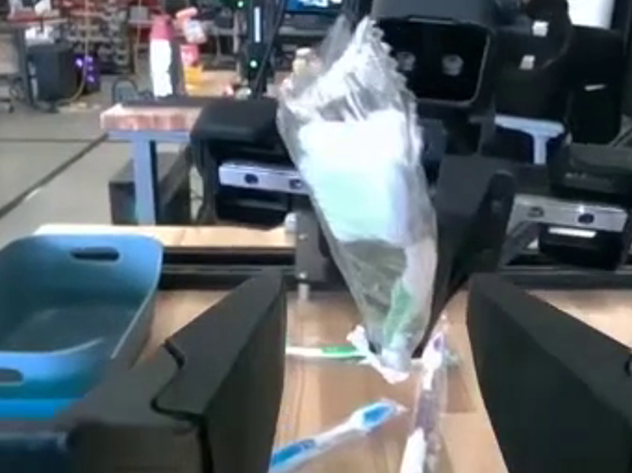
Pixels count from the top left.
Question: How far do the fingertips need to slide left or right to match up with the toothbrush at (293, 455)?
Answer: 32 mm to the left

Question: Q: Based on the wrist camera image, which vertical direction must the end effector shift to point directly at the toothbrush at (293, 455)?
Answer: down

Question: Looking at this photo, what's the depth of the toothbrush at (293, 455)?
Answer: 416 mm

